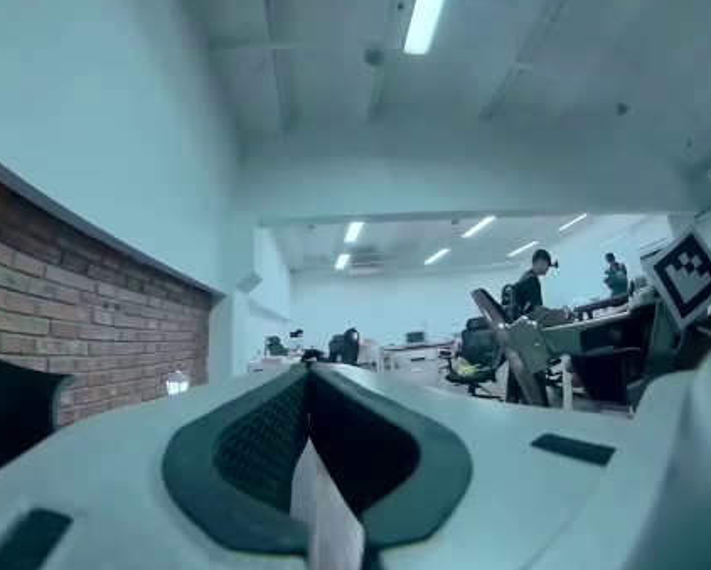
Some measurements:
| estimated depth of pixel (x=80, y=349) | 1.9 ft |
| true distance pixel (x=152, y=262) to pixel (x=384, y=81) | 8.5 ft |
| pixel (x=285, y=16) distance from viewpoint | 3.9 ft |
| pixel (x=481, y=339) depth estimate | 11.1 ft |
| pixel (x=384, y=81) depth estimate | 6.8 ft |
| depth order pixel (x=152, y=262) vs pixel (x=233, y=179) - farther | pixel (x=233, y=179) |
